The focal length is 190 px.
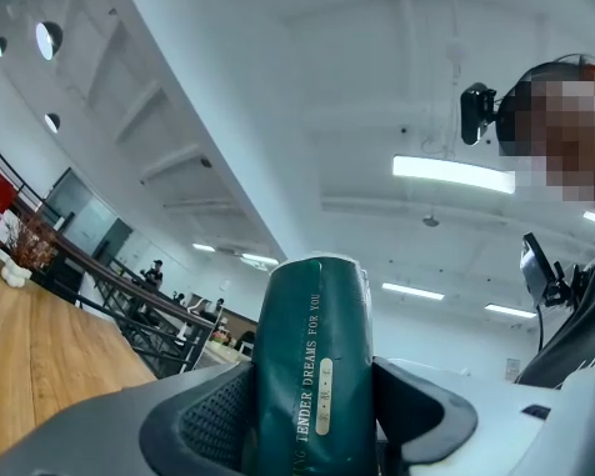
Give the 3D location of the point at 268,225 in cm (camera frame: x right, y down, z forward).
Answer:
(-34.7, -15.1, 224.9)

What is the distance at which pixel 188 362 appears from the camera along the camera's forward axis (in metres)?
1.371

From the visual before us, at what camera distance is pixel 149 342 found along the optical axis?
5.995 feet

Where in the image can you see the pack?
[314, 411]

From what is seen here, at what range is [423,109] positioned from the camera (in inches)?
71.64

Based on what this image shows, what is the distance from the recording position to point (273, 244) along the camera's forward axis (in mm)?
2543

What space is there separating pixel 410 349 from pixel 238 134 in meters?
5.336

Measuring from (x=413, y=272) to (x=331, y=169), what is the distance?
2.979 m

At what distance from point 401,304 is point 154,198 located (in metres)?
9.098

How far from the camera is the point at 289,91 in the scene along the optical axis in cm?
225.0

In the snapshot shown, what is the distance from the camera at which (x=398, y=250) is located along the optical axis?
3.623 meters

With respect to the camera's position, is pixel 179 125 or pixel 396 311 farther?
pixel 396 311

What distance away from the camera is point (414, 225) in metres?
3.008

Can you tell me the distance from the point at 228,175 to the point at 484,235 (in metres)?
3.849

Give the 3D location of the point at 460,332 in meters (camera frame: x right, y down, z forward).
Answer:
(4.137, 2.274, 3.415)

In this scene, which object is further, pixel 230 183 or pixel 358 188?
pixel 358 188

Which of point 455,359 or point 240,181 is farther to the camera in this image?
point 455,359

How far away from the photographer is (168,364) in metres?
1.702
